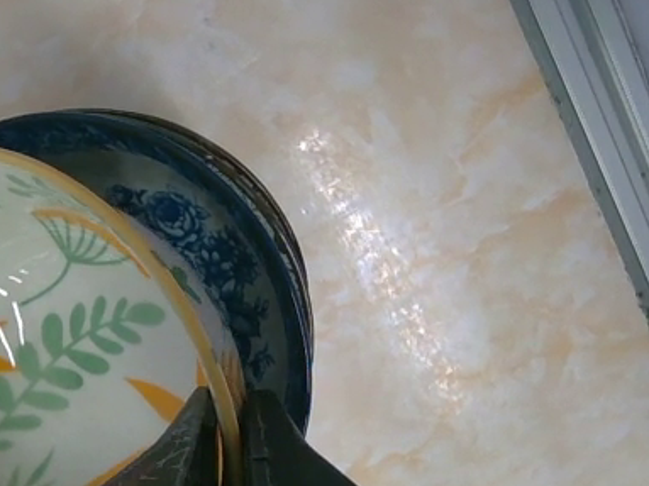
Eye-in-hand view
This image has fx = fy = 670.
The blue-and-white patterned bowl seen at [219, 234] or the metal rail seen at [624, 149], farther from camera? the metal rail
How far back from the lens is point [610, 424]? 12.4 inches
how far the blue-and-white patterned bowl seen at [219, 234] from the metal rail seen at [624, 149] 8.3 inches
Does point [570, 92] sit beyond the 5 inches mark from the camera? yes
